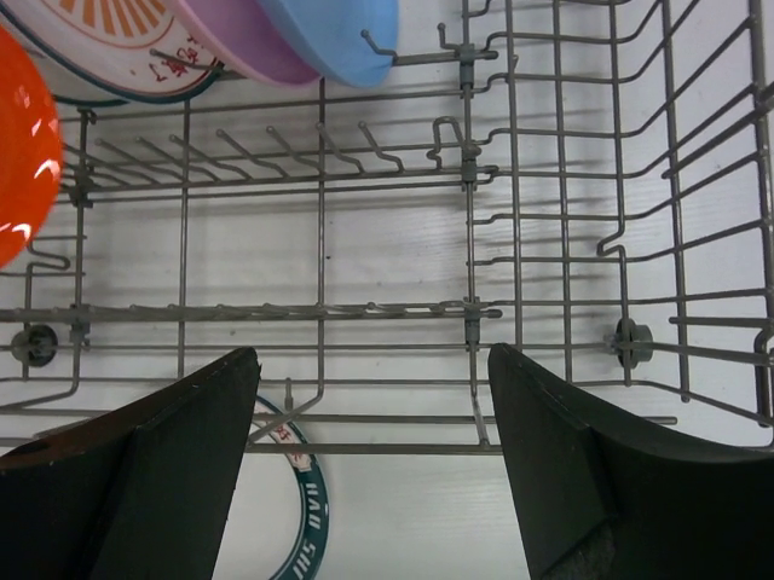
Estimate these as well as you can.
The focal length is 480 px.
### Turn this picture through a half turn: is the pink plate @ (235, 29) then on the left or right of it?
right

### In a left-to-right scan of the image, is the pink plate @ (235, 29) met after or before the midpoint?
before

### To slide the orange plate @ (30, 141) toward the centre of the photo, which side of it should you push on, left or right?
left

